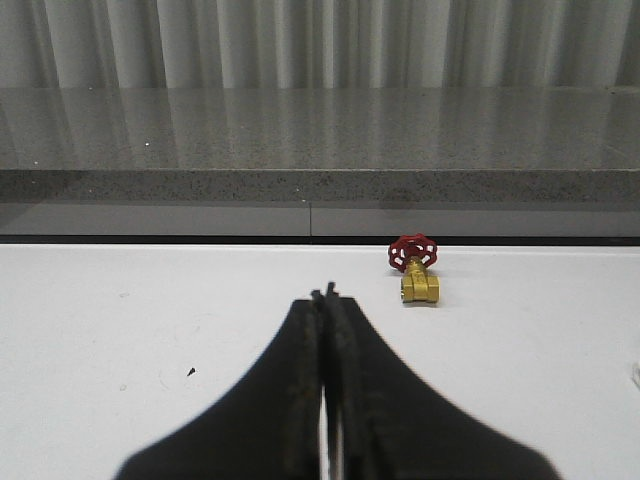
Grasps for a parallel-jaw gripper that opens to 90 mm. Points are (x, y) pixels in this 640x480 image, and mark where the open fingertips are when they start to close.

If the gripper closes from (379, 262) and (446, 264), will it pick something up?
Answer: Yes

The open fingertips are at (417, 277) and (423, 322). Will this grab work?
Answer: No

